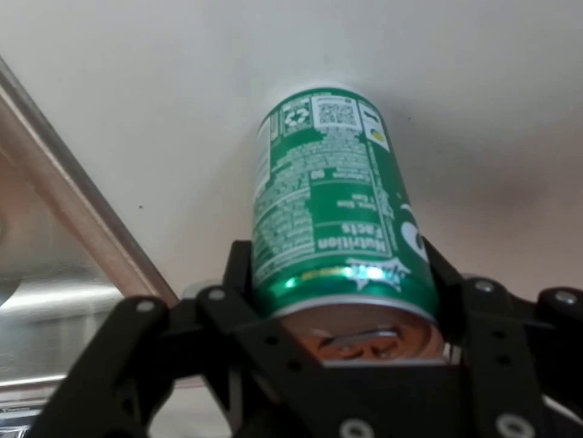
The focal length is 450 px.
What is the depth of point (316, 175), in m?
0.141
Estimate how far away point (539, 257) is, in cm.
24.7
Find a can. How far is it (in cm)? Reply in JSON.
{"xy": [342, 281], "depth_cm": 11.5}
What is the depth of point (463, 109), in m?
0.184
